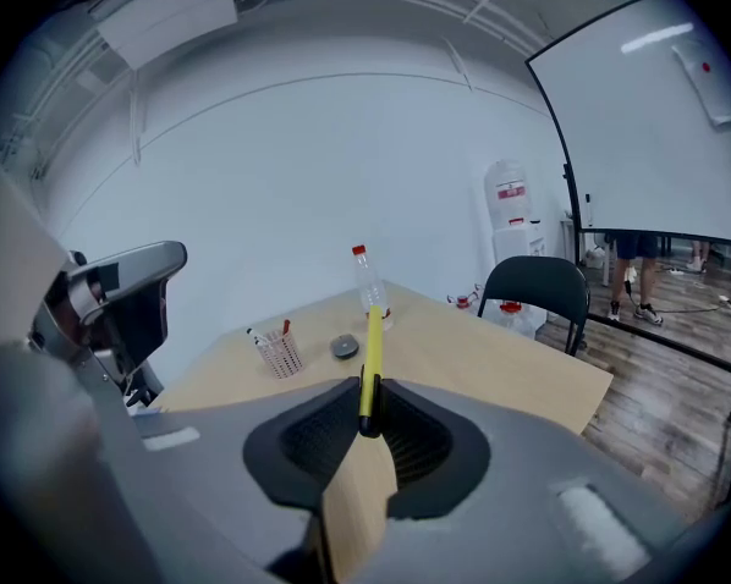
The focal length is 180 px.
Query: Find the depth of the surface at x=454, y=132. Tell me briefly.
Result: Estimated at 92.9 cm.
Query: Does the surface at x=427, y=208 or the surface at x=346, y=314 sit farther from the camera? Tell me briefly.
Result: The surface at x=427, y=208 is the more distant one.
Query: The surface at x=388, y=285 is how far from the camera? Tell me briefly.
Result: Around 88.2 cm.
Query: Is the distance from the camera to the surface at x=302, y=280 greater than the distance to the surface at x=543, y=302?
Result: Yes
